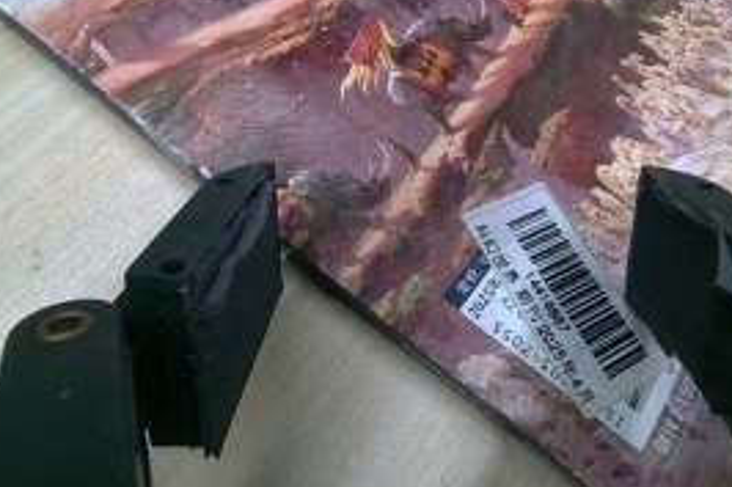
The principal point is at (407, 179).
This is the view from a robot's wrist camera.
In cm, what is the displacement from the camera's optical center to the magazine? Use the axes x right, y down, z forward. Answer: (1.4, -3.5, 14.1)
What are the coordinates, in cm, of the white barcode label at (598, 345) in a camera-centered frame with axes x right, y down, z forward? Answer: (3.4, 3.0, 10.7)
